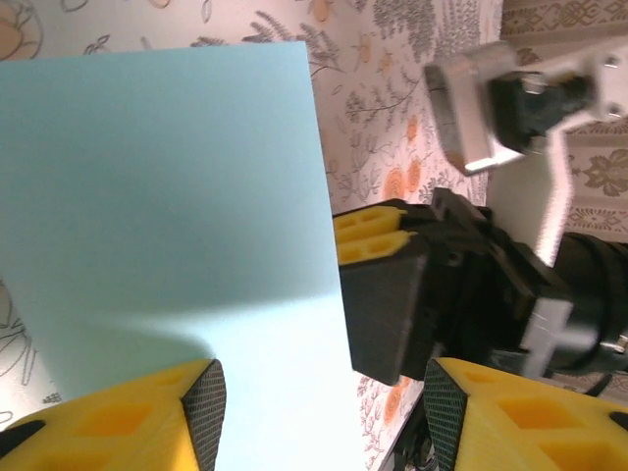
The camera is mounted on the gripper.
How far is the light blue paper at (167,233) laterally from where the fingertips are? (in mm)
Left: 35 millimeters.
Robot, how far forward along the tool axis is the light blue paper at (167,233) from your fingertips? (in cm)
0.6 centimeters.
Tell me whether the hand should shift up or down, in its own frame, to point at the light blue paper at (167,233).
Up.
